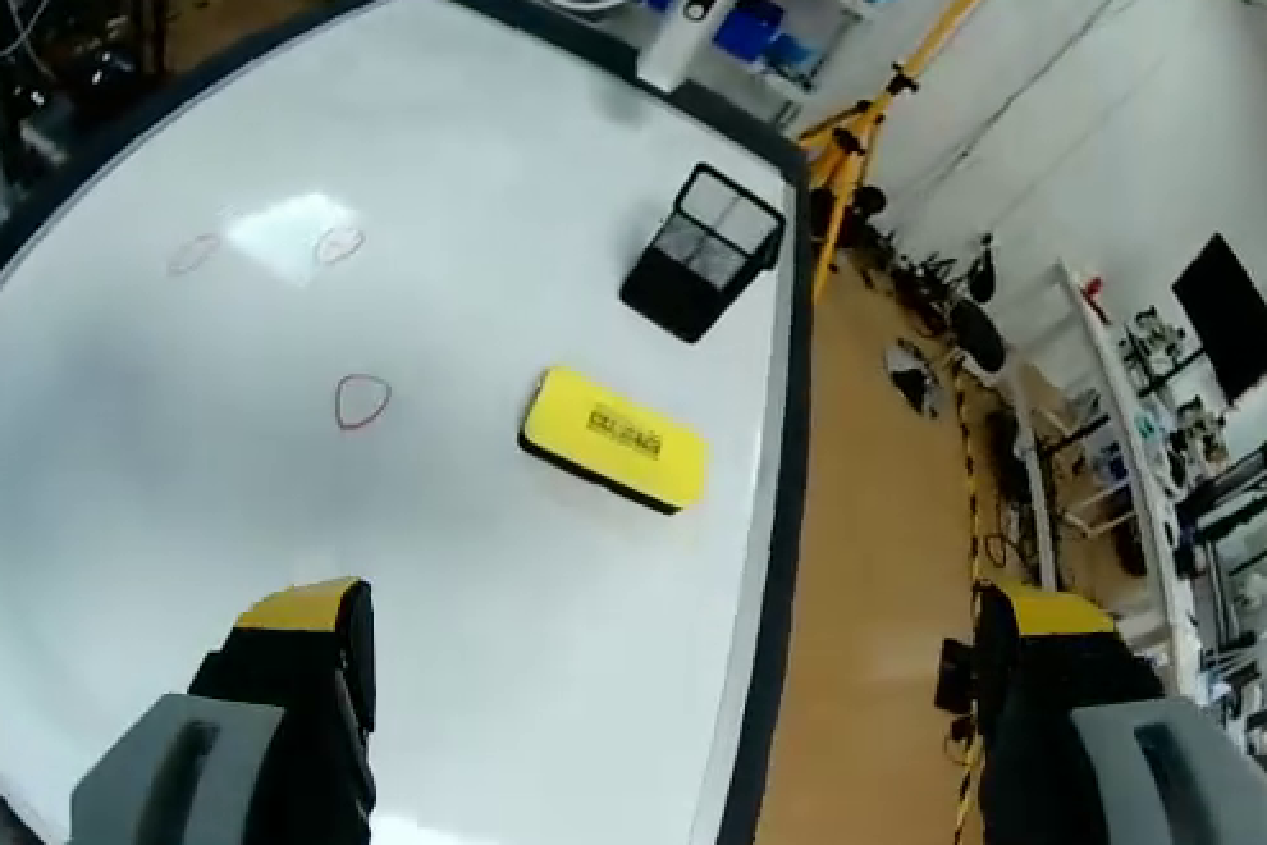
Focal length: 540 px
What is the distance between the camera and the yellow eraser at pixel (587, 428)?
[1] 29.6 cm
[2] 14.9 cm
[1]
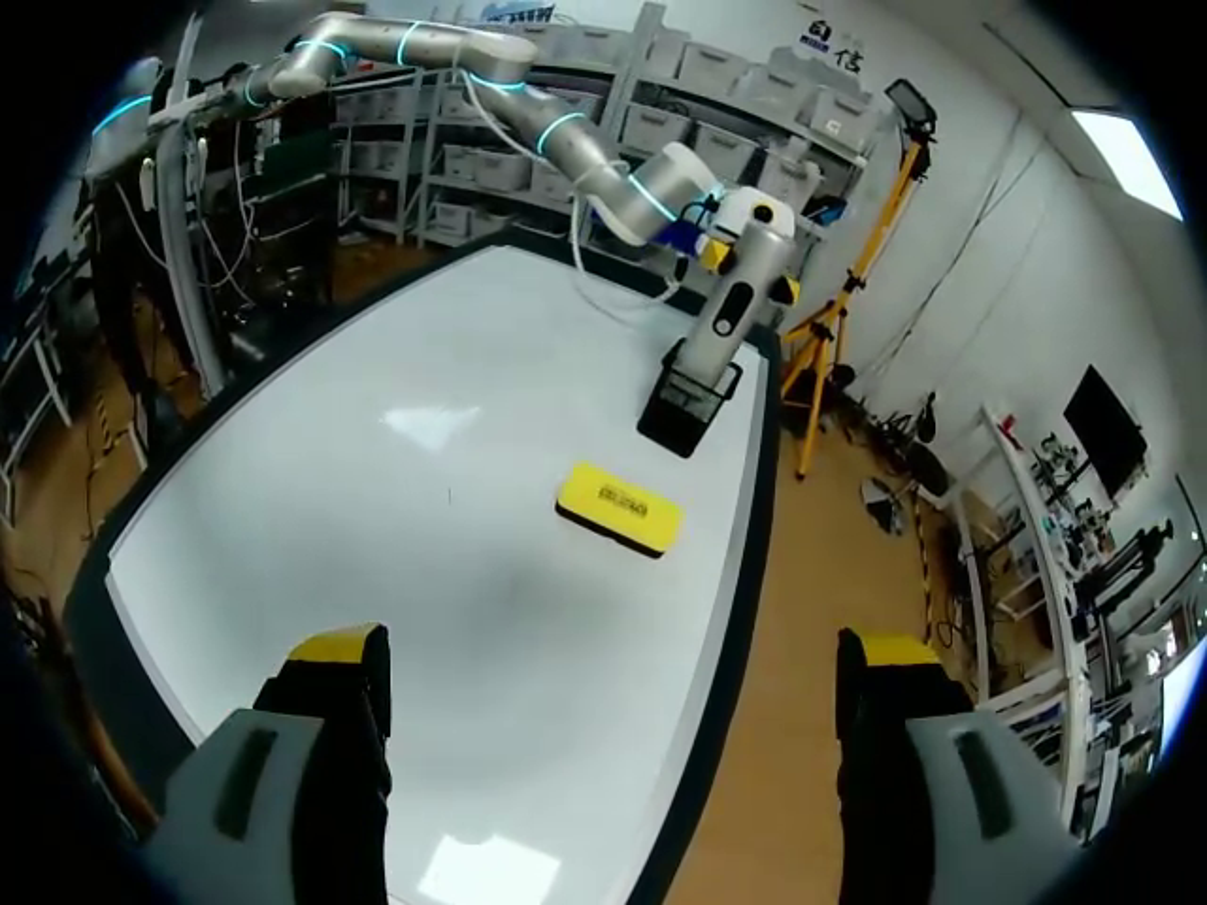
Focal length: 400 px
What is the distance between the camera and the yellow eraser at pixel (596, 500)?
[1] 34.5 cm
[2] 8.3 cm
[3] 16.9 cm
[1]
